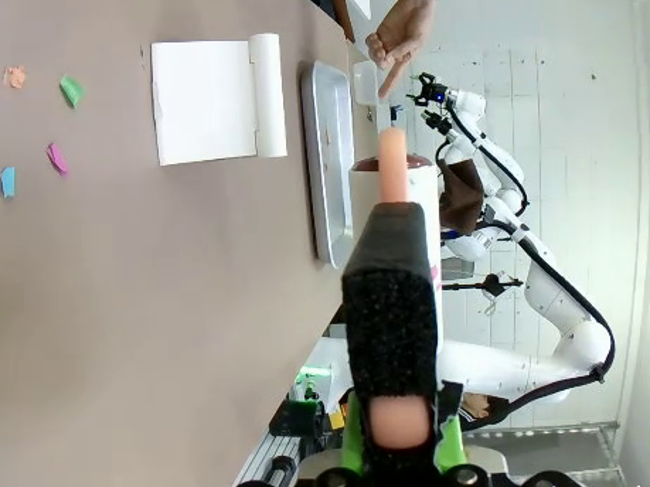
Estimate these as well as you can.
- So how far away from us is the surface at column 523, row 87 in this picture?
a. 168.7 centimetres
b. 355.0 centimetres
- b
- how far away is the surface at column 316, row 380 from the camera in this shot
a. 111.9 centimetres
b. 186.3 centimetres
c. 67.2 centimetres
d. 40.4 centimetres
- a
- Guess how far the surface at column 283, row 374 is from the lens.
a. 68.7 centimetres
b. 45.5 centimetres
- a
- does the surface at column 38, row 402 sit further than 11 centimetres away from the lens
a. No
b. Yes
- b
